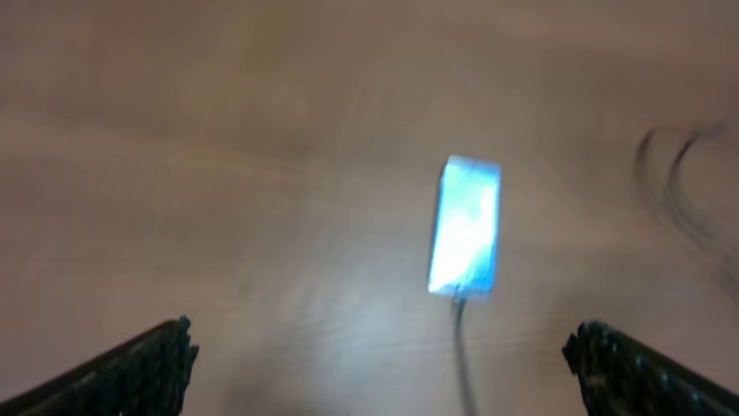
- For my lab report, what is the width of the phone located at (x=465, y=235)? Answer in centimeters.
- 7.8 cm
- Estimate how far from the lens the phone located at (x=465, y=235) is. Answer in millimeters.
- 463 mm
